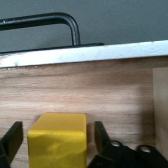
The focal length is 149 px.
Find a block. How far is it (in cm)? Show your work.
Position in the image: (57, 139)
Endpoints: (27, 140), (86, 140)
Size in the image = 86 - 27 = 59 px
Physical size ≈ 5.0 cm
Depth = focal length · physical size / size in the image = 149 · 5.0 / 59 = 12.6 cm
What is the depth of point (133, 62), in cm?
12.5
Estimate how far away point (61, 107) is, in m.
0.166
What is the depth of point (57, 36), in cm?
27.0
